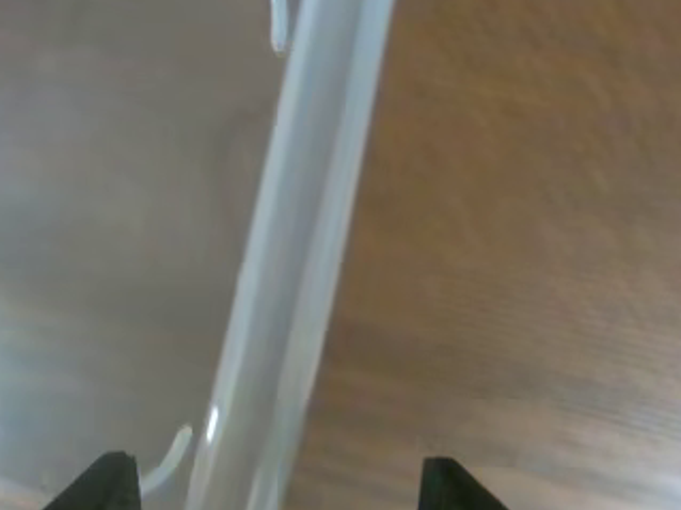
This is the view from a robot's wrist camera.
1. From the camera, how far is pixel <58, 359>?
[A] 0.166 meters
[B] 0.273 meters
A
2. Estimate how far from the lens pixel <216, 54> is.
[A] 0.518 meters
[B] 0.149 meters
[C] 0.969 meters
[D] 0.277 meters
B
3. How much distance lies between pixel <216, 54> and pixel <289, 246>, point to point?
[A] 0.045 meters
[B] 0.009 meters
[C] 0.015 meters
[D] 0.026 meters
A
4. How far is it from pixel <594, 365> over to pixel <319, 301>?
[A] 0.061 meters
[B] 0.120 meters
A
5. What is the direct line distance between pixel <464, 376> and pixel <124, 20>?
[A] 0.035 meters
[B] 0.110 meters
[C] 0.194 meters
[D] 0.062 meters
B
